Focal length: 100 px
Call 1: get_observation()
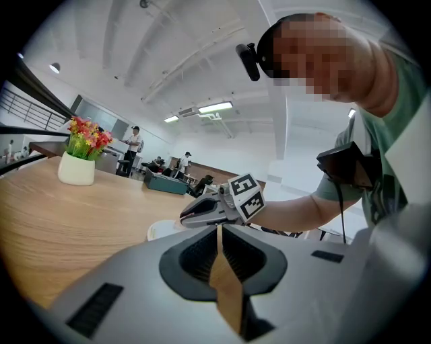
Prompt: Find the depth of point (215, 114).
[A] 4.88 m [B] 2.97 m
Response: B

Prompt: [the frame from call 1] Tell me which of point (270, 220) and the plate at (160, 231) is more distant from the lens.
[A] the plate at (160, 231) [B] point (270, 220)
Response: B

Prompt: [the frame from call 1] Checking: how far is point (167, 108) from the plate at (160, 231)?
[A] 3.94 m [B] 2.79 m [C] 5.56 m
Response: C

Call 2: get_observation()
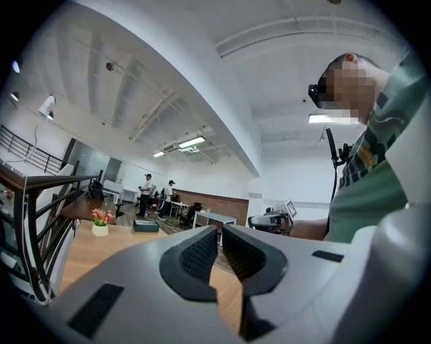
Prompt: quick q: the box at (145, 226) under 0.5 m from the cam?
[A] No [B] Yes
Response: A

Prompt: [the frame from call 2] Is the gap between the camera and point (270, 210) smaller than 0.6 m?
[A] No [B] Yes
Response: B

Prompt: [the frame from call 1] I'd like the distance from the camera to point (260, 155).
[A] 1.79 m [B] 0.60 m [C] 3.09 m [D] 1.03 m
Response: C

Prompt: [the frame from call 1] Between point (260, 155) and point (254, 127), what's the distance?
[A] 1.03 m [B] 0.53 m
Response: A

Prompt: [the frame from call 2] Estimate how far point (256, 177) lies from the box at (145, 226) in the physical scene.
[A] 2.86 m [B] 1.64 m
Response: A

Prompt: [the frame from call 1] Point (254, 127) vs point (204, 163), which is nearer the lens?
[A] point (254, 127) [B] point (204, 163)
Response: A

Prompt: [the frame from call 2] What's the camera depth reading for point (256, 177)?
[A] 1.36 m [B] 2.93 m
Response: B

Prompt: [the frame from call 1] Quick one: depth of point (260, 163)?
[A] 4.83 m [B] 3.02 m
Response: B

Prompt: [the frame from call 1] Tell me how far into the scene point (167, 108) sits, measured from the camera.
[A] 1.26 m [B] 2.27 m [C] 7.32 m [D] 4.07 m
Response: D

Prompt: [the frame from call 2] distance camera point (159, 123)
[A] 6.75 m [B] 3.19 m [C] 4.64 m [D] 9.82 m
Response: B

